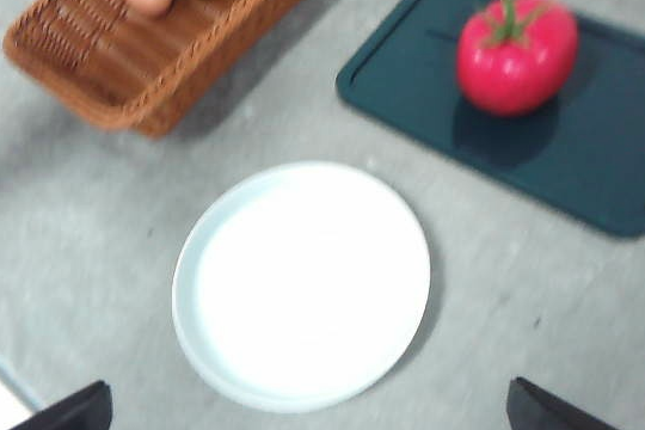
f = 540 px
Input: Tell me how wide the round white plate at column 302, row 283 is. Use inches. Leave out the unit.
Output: 7.3
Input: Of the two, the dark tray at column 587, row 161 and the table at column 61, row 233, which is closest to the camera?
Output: dark tray
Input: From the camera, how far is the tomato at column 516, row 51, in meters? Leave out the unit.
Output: 0.356
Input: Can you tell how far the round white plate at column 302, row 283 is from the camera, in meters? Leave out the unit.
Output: 0.393
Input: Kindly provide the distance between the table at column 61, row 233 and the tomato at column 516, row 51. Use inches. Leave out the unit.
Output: 15.1
